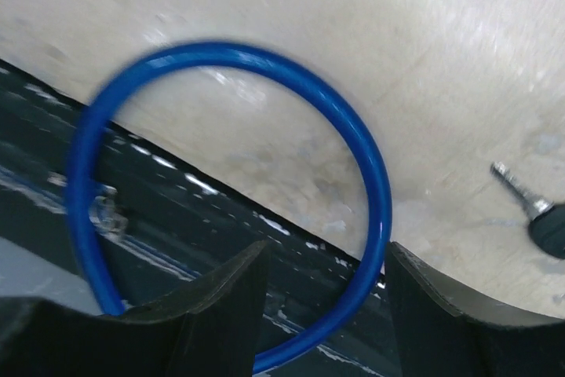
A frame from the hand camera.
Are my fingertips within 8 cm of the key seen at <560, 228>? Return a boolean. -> false
